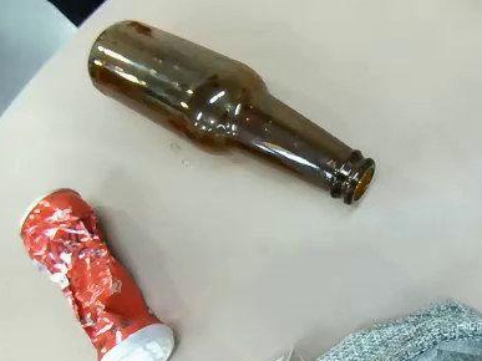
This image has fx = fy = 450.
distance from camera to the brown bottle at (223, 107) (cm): 22
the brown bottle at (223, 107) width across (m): 0.05
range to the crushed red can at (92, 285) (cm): 25
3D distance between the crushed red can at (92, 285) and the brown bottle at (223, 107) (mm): 126
